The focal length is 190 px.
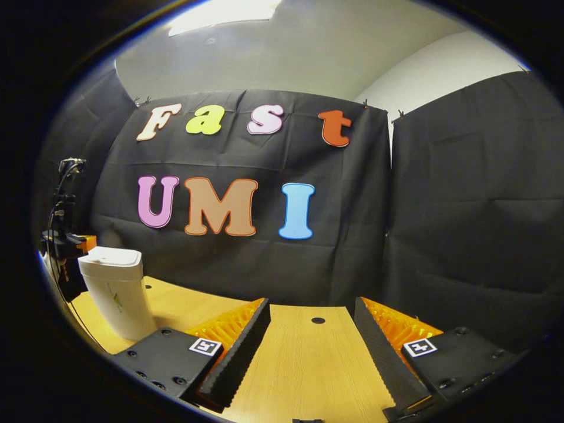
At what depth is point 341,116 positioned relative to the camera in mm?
1083

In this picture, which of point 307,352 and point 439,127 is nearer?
point 307,352

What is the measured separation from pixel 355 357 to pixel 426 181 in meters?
0.86

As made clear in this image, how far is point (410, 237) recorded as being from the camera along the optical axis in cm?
73.4

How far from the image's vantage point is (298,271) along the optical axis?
848 mm

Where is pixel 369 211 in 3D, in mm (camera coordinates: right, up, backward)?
(435, 9, -899)

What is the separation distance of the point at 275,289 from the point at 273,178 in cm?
61.0

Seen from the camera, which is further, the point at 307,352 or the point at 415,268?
the point at 415,268

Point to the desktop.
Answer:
(304, 370)

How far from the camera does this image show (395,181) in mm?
933

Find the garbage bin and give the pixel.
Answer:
(116, 294)

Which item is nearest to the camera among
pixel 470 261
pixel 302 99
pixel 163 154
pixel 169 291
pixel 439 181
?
pixel 470 261

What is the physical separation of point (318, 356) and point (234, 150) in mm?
1090

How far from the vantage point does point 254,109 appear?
1.05 meters

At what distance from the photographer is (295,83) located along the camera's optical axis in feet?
6.51

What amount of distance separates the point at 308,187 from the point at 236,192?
353 mm

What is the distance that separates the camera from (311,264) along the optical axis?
848 mm

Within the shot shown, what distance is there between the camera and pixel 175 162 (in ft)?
3.10

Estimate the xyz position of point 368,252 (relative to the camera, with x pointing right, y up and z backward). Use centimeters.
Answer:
(41.2, -22.2, -85.0)
